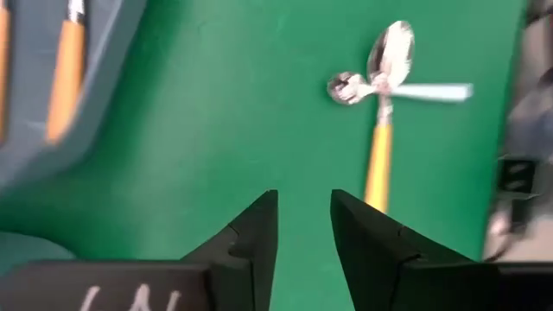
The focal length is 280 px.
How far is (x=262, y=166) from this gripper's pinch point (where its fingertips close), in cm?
13.7

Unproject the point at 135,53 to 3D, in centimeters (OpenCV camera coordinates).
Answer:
(-11.5, -8.4, 22.1)

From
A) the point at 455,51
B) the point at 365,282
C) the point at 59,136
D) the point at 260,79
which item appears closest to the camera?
the point at 365,282

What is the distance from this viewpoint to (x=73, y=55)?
7.90 inches

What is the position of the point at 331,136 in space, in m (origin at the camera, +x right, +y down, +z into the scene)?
(0.048, -0.020, 0.259)

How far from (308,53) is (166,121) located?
13.8 centimetres

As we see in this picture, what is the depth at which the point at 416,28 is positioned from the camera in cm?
28.2

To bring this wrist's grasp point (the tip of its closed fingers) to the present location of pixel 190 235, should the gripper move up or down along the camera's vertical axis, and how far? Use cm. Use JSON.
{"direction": "down", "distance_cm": 4.4}

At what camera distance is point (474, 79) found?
0.30 m

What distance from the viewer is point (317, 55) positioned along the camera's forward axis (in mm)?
257

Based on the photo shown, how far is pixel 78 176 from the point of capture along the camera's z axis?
21.2cm

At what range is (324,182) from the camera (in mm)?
257

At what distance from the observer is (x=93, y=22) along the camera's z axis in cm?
21.1

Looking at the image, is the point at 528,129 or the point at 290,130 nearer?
the point at 290,130

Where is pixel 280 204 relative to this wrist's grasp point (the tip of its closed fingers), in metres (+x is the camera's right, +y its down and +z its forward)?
(-0.009, 0.022, 0.138)

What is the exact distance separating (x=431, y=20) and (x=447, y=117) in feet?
0.33

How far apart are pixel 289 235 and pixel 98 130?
0.17m

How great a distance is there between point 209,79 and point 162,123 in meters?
0.05

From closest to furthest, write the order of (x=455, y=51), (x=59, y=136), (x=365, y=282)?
(x=365, y=282), (x=59, y=136), (x=455, y=51)

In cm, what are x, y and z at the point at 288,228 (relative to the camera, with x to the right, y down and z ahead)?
(0.8, 6.2, 24.8)

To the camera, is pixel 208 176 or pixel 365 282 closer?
pixel 365 282

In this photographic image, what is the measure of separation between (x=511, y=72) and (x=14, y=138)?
0.47 meters

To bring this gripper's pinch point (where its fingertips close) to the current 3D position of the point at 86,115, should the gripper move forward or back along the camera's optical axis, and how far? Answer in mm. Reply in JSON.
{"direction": "forward", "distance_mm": 49}

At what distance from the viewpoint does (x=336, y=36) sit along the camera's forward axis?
0.26 m

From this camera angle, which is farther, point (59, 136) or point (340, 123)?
point (340, 123)

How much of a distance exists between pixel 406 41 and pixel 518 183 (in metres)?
0.19

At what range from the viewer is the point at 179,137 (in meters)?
0.23
